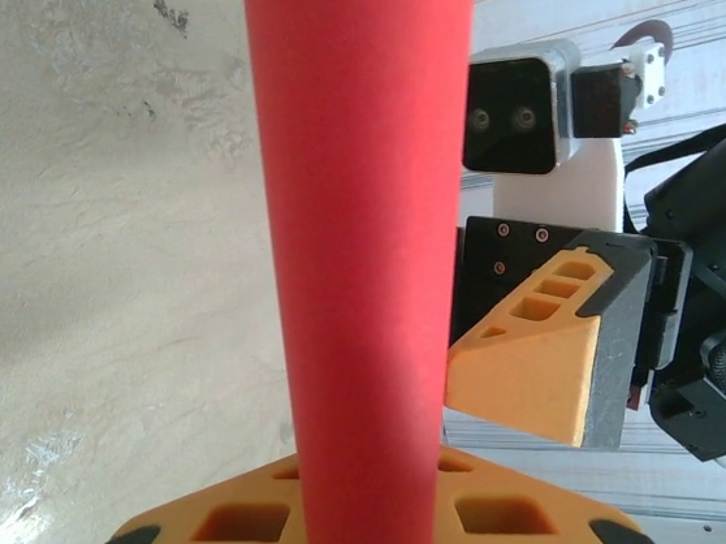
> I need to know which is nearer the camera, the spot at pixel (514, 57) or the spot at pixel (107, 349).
The spot at pixel (514, 57).
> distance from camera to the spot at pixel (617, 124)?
About 0.161m.
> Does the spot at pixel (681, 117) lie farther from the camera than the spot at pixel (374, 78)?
Yes.
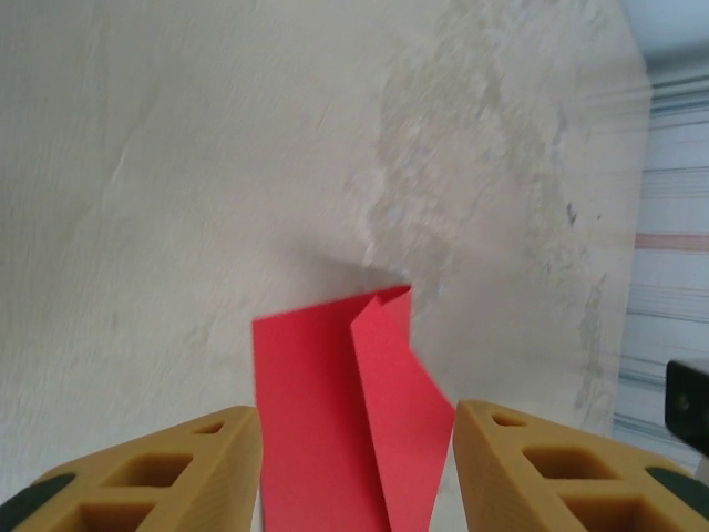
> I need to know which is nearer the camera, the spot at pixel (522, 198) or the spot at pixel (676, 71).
The spot at pixel (522, 198).
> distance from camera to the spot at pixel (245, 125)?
About 0.153m.
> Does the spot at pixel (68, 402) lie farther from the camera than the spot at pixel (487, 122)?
No.
